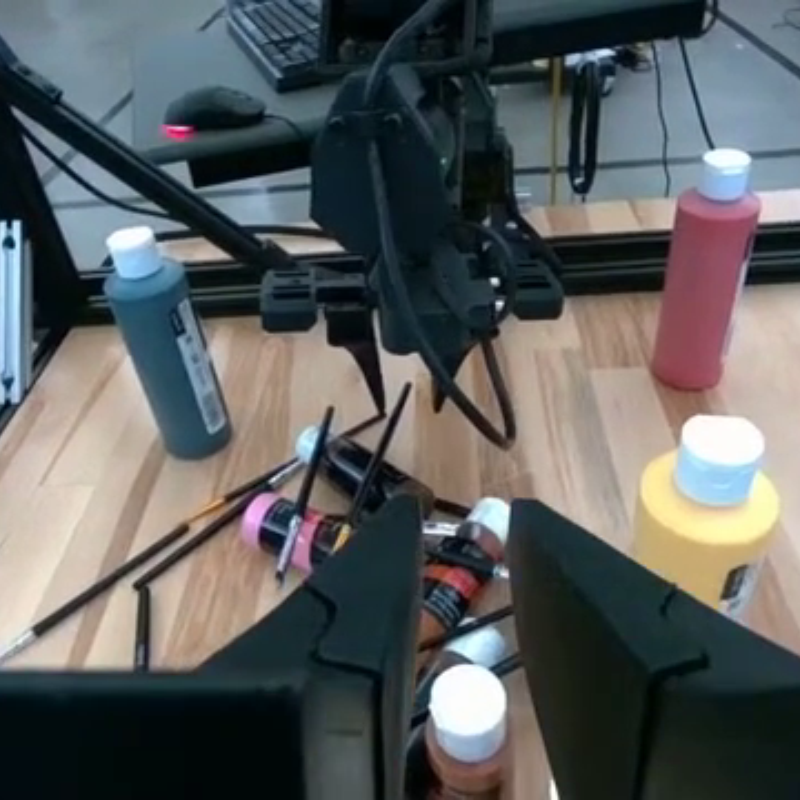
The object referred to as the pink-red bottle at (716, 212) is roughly 16.5 centimetres long.
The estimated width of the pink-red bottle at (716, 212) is 4.8 centimetres.
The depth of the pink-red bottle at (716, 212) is 44.2 centimetres.
